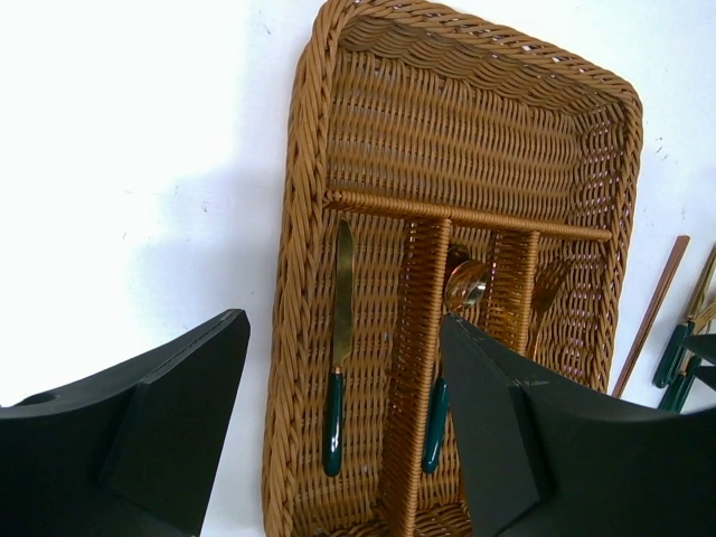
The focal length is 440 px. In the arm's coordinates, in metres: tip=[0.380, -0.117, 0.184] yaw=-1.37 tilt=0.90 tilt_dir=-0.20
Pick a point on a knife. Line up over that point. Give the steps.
Knife: at (344, 256)
Spot straight below the gripper: (242, 279)
Error right in the picture ≈ 0.072 m
Error up in the picture ≈ 0.015 m
Picture right, in the arm's axes = (cos(yaw), sin(yaw)) = (cos(-1.37), sin(-1.37)) = (0.199, -0.980)
Picture up, in the arm's axes = (-sin(yaw), cos(yaw)) = (0.980, 0.199)
Move = error right × picture right + error up × picture up = 0.072 × (0.199, -0.980) + 0.015 × (0.980, 0.199) = (0.029, -0.068) m
Target = tip + move = (0.380, -0.117) + (0.029, -0.068) = (0.409, -0.185) m
Length of the move = √(0.029² + (-0.068)²) = 0.074 m
Lined up already (within 0.02 m)? 0.074 ≥ 0.02, so no
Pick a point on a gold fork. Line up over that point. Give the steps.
Gold fork: at (550, 279)
Spot straight below the gripper: (242, 279)
Error right in the picture ≈ 0.274 m
Error up in the picture ≈ -0.008 m
Picture right, in the arm's axes = (cos(yaw), sin(yaw)) = (cos(-1.37), sin(-1.37)) = (0.199, -0.980)
Picture up, in the arm's axes = (-sin(yaw), cos(yaw)) = (0.980, 0.199)
Move = error right × picture right + error up × picture up = 0.274 × (0.199, -0.980) + (-0.008) × (0.980, 0.199) = (0.047, -0.270) m
Target = tip + move = (0.380, -0.117) + (0.047, -0.270) = (0.427, -0.387) m
Length of the move = √(0.047² + (-0.270)²) = 0.274 m
Lined up already (within 0.02 m)? 0.274 ≥ 0.02, so no
